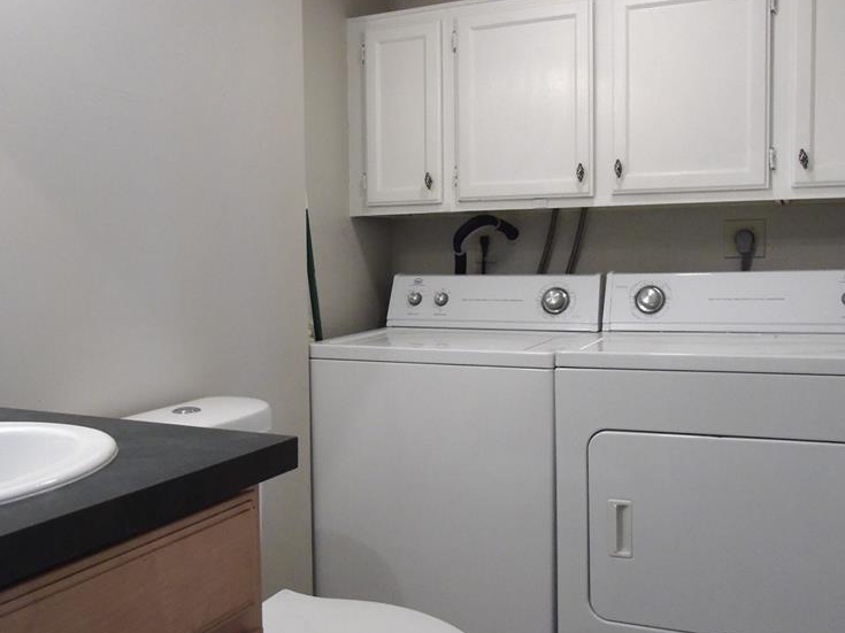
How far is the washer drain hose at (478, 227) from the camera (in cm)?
280.5
